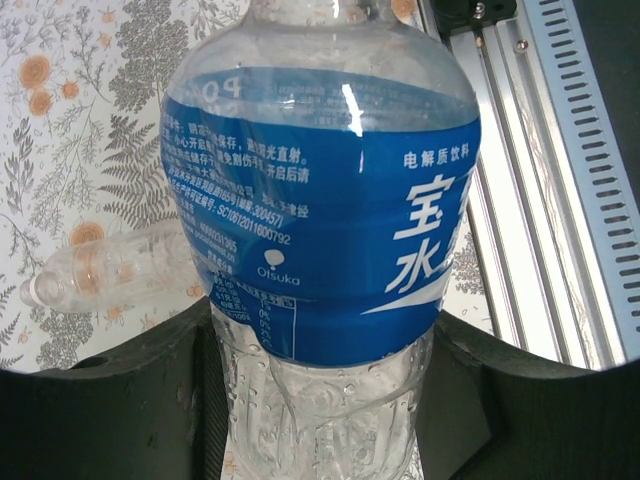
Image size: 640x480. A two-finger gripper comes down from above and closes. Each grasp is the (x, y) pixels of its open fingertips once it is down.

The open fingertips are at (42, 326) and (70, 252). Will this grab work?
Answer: Yes

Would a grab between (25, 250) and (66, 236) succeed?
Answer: No

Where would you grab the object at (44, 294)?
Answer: [[49, 316], [61, 261]]

